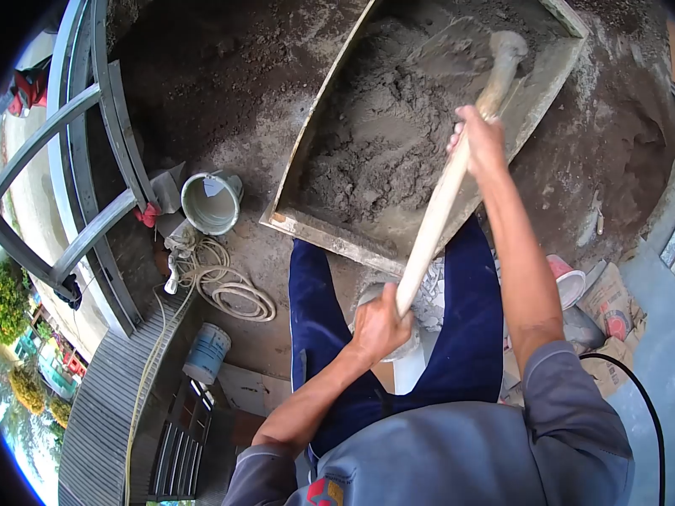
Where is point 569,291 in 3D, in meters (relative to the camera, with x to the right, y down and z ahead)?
(1.147, 0.183, 0.894)

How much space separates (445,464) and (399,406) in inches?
9.39

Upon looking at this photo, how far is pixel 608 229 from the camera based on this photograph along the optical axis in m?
0.767

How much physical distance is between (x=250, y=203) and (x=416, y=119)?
70.4cm

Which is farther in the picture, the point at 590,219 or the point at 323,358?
the point at 590,219

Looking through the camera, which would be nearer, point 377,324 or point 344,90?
point 377,324

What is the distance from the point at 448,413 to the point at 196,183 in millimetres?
1024

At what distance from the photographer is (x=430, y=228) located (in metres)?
0.381

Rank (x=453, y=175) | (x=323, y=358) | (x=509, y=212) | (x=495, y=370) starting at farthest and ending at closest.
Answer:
1. (x=323, y=358)
2. (x=495, y=370)
3. (x=453, y=175)
4. (x=509, y=212)

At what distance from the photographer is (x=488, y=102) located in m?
0.301

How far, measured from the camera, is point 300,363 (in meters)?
0.564

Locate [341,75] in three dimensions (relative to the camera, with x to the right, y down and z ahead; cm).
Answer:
(-0.1, -46.6, 56.2)

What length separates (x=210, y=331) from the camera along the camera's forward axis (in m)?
1.577

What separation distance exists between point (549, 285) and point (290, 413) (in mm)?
449

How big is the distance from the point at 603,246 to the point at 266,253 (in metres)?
1.758

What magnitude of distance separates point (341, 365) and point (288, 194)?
57.1 cm

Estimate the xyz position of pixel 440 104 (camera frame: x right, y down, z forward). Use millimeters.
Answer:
(266, -405, 575)

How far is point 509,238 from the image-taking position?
1.013 feet

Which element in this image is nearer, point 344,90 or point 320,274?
point 344,90

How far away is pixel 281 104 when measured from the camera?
771mm

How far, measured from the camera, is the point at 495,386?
40.4 centimetres

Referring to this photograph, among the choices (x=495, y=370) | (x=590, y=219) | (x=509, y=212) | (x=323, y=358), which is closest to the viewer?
(x=509, y=212)

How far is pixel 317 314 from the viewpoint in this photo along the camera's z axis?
673 mm
